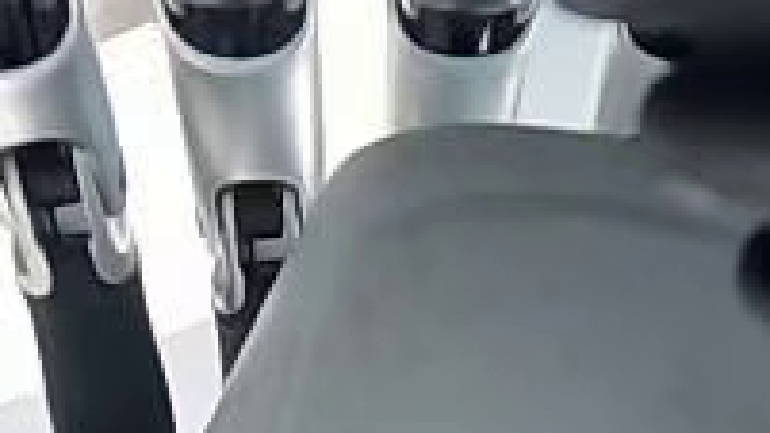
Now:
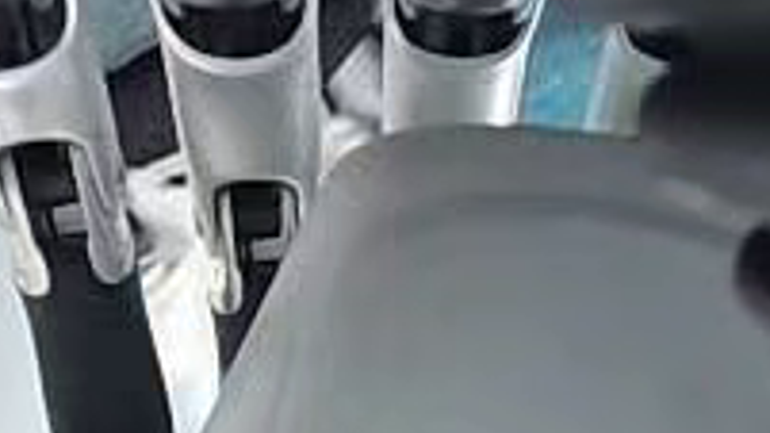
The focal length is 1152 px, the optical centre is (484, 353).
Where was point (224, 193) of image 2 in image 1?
on the gripper
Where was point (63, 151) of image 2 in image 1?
on the gripper
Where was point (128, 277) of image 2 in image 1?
on the gripper
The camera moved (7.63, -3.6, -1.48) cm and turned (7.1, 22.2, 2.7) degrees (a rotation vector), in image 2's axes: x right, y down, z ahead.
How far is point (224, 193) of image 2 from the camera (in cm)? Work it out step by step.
Same point in image 1: it moves with the camera, so can't triangulate
Estimated depth ≈ 16.2 cm
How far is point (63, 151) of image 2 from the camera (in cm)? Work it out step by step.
Same point in image 1: it moves with the camera, so can't triangulate
Estimated depth ≈ 14.4 cm
